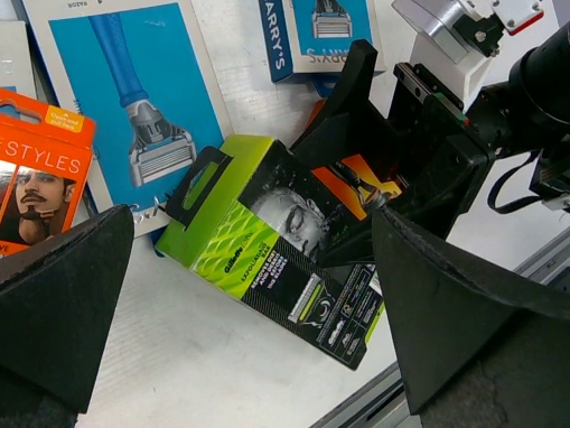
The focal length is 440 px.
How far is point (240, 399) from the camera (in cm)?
34.7
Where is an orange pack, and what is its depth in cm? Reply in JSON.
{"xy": [0, 158], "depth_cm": 22.8}
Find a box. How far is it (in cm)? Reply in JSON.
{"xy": [110, 18], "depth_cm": 29.3}
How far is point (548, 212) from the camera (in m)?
0.617
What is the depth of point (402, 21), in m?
0.495
